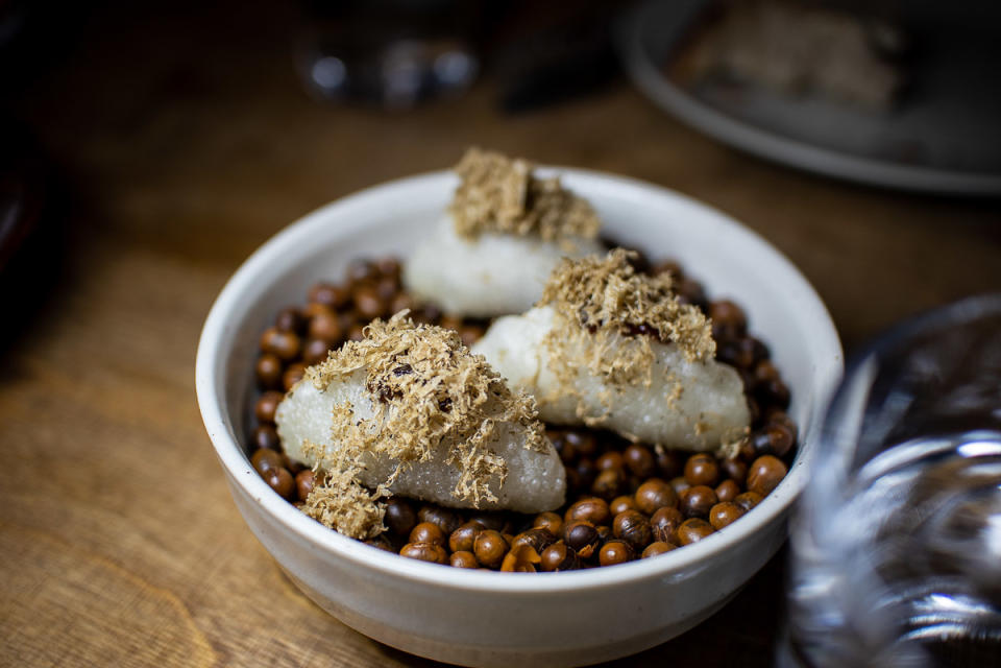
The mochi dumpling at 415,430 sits 0.274 metres from the camera.
